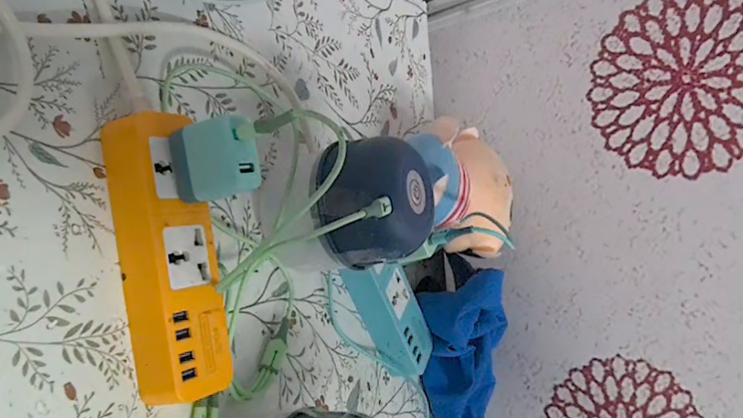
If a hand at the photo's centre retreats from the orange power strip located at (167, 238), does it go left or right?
Right

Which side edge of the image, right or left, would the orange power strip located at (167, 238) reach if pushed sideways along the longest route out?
Right

